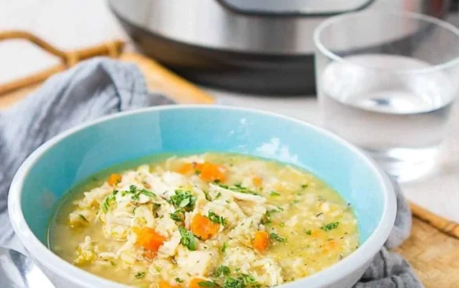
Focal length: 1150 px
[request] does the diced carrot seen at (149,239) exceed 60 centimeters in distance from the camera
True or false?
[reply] False.
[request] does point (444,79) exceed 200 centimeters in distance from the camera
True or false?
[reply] False.
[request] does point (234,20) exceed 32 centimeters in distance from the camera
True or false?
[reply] True.
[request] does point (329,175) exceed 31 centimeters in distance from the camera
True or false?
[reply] True.
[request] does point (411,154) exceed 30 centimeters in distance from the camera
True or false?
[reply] True.
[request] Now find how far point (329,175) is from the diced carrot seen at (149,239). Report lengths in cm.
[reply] Roughly 11.3 centimeters.
